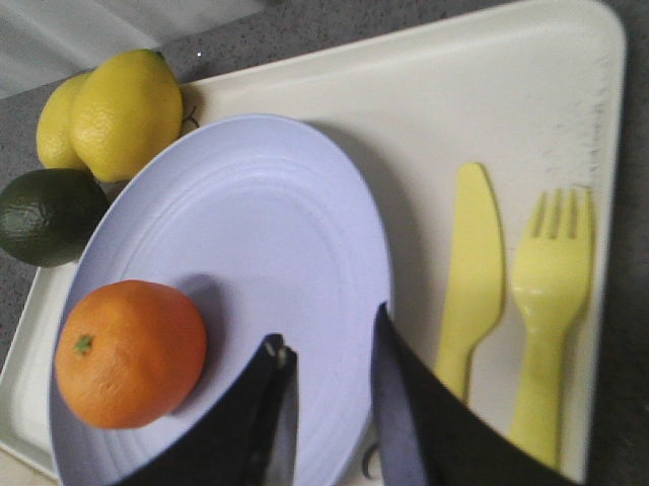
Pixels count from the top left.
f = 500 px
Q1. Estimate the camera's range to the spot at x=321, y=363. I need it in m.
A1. 0.230

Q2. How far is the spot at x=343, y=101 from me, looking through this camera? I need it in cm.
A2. 27.2

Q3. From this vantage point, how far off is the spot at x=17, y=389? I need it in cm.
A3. 35.1

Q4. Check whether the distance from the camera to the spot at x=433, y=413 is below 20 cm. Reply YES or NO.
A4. YES

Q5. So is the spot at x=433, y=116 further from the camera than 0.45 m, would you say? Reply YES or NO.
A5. NO

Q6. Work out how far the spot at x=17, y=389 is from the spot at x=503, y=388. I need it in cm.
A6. 32.9

